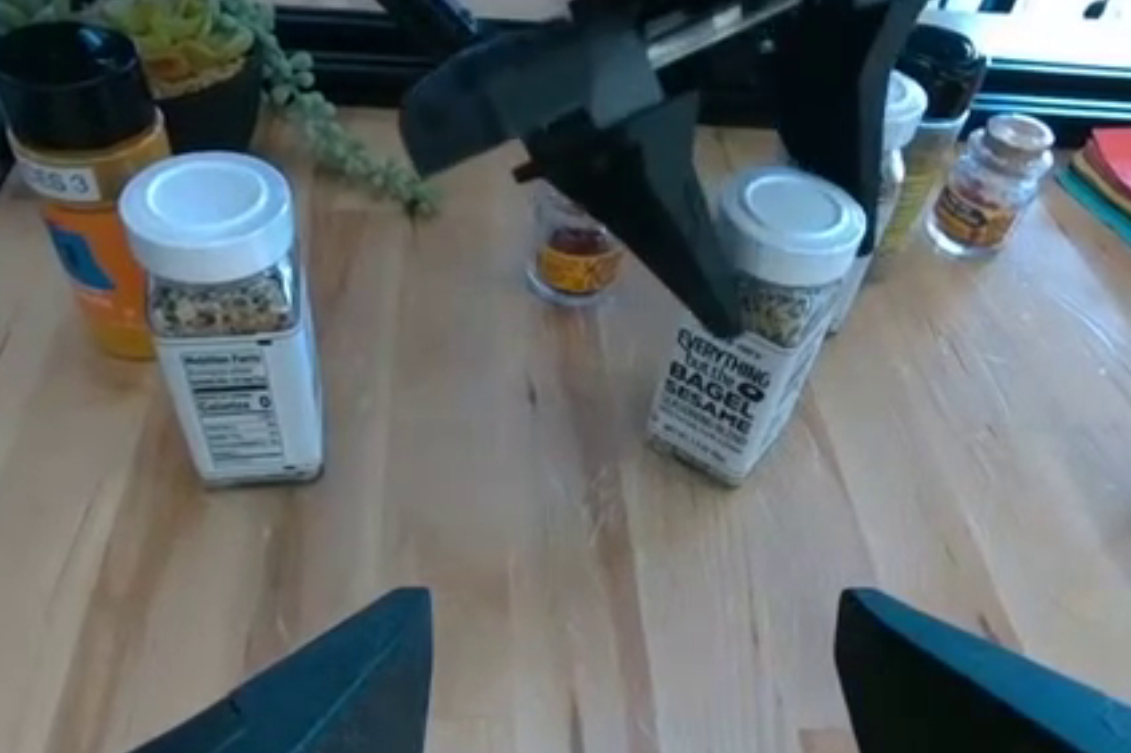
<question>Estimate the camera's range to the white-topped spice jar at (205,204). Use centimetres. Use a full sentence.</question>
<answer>The white-topped spice jar at (205,204) has a depth from the camera of 23.4 centimetres.</answer>
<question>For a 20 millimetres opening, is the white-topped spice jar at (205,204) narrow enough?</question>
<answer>no</answer>
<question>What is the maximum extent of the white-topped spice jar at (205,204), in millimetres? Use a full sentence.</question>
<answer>At full length, the white-topped spice jar at (205,204) measures close to 106 millimetres.</answer>
